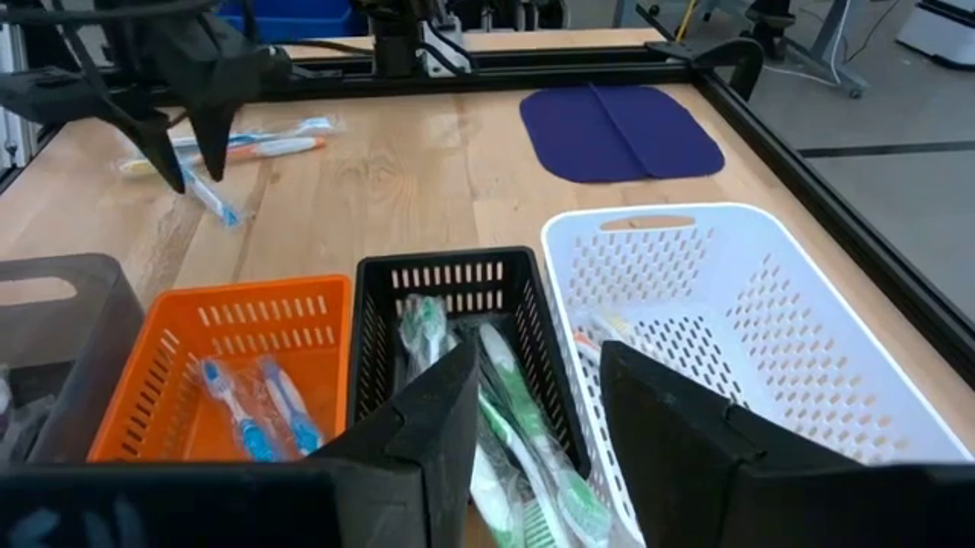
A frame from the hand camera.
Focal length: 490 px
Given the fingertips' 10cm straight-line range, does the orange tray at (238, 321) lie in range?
no

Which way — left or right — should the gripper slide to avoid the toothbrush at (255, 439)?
right

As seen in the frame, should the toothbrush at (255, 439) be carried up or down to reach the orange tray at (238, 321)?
up

